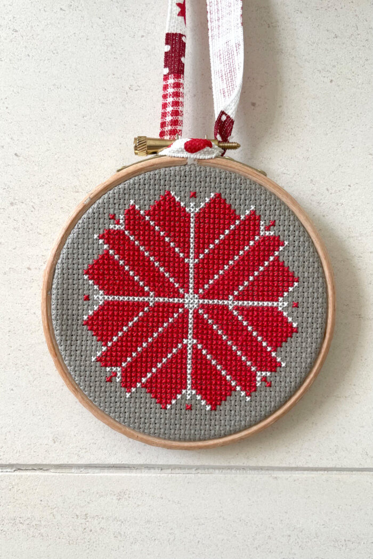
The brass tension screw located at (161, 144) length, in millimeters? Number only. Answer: 38
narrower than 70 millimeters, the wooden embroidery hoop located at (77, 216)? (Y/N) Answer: N
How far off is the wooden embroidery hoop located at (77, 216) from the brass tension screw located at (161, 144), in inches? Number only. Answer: 1.6
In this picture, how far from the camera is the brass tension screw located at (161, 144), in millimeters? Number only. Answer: 254
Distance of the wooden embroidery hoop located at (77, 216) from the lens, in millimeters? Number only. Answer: 252
